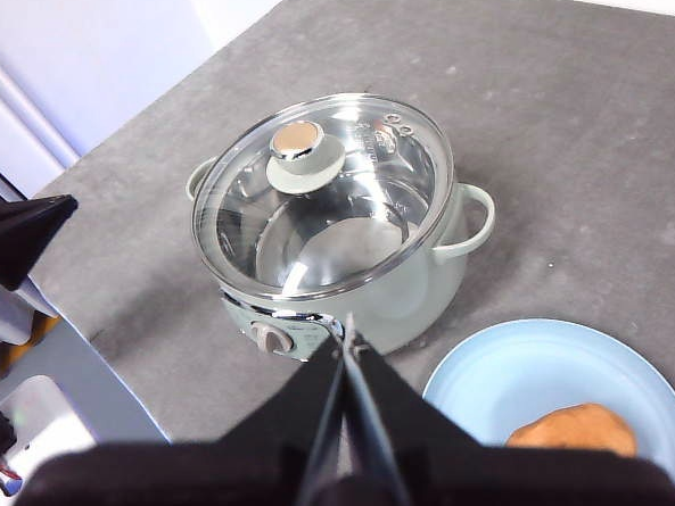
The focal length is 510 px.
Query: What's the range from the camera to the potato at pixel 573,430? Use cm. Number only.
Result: 35.8
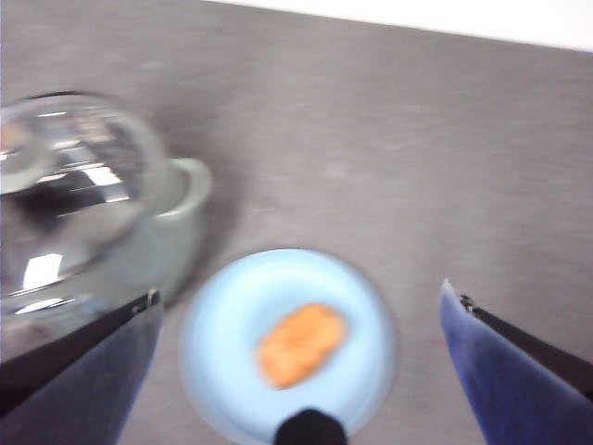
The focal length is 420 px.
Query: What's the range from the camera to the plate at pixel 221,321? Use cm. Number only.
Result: 44.6
